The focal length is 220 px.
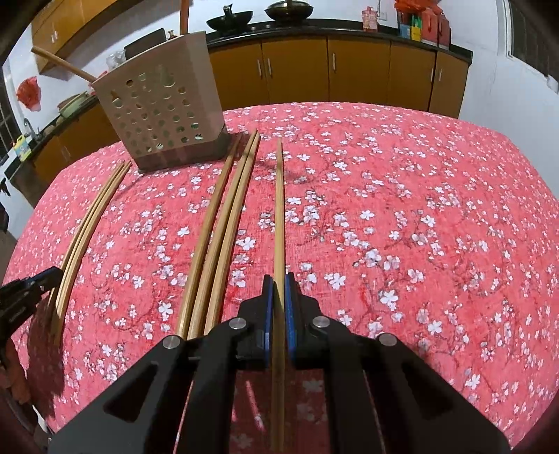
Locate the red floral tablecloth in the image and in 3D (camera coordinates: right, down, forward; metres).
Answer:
(402, 210), at (0.100, -0.014, 0.156)

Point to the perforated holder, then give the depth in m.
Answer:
(157,108), 0.171 m

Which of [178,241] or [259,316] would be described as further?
[178,241]

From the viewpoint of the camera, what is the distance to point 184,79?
0.150 m

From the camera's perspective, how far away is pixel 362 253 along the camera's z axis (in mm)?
137

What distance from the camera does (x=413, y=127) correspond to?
250mm

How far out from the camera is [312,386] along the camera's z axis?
91 mm

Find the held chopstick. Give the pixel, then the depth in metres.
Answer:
(278,224), 0.158 metres

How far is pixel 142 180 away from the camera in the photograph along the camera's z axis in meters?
0.227

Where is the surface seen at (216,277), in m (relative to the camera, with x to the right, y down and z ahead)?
(-0.041, 0.033, 0.133)

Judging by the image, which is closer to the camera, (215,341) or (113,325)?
(215,341)

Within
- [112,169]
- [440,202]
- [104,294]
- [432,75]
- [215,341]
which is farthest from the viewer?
[432,75]

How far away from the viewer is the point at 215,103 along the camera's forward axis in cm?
20.3

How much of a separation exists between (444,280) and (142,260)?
0.757 ft

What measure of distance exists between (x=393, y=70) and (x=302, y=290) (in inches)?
59.72

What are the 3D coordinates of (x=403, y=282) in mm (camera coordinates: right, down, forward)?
(80, 36, 120)

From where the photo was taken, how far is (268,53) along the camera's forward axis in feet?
3.061

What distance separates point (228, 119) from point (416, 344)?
0.345 metres

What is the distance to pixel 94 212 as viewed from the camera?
0.201m
